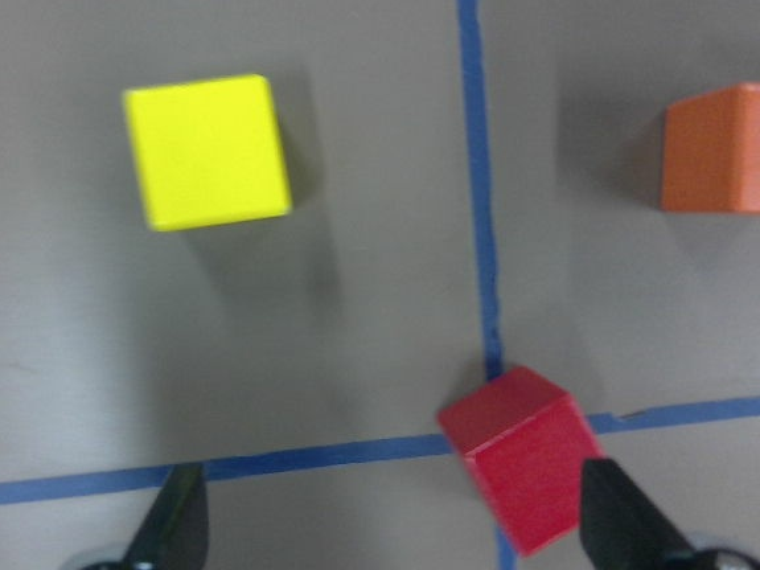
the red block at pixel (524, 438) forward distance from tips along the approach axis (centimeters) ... 7
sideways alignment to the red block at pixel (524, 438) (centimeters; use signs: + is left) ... -6
